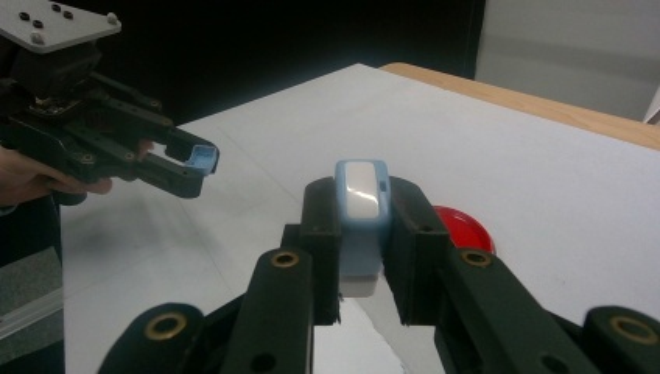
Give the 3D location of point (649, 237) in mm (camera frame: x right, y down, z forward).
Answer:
(229, 35, 239)

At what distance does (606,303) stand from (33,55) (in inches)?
14.20

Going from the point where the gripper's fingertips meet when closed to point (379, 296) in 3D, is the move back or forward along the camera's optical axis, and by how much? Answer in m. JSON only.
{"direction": "forward", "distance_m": 0.117}

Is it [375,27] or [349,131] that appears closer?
[349,131]

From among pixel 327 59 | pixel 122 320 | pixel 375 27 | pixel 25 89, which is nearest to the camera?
pixel 25 89

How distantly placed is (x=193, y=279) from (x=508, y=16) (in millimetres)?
1706

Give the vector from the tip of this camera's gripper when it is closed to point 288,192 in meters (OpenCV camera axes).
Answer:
(-0.049, -0.004, 0.226)

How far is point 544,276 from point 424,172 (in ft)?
0.47

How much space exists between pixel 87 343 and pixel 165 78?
1.349 ft

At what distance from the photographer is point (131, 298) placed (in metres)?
0.25

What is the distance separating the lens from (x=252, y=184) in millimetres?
355

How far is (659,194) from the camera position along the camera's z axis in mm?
272

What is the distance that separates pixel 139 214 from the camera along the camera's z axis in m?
0.34

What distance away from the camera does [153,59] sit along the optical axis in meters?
0.51

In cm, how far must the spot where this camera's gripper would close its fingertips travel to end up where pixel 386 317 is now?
13.2

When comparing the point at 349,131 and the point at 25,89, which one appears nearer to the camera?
the point at 25,89

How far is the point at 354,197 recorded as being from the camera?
0.09 m

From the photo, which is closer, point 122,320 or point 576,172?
point 122,320

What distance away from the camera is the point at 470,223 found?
0.829ft

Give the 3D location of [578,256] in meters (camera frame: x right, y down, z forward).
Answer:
(0.174, 0.048, 0.234)

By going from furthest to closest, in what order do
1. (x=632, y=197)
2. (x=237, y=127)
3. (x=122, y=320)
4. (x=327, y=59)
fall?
(x=327, y=59)
(x=237, y=127)
(x=632, y=197)
(x=122, y=320)

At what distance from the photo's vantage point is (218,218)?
31.7 centimetres

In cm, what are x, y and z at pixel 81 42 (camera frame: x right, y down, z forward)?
(-14.1, -8.3, 19.1)

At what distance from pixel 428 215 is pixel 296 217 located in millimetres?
232

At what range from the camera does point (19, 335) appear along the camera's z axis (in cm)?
104.6

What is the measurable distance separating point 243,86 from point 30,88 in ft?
1.42

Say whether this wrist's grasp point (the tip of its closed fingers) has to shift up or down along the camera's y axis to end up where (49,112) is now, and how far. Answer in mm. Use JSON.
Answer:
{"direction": "up", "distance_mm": 54}
